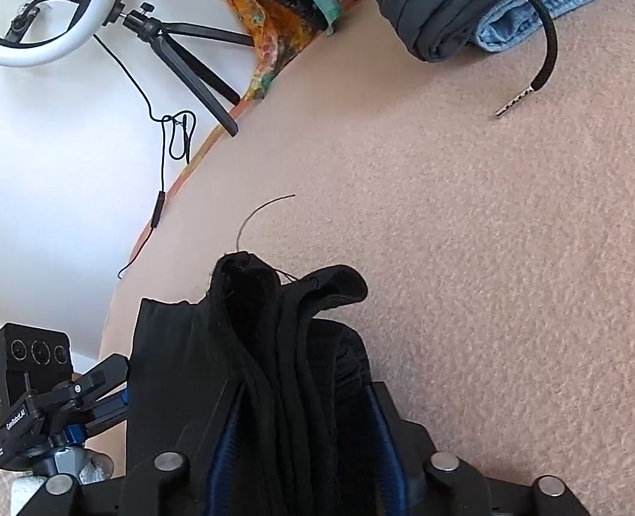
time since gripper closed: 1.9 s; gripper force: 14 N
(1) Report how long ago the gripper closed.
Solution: The gripper closed 1.9 s ago.
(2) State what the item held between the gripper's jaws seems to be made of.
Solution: black fabric
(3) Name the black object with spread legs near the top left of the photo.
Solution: a small tripod
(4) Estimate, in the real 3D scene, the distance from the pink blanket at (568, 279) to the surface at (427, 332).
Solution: Approximately 5.5 centimeters
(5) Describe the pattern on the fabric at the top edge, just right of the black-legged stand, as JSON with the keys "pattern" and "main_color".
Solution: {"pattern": "multicolored, mottled print", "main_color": "orange"}
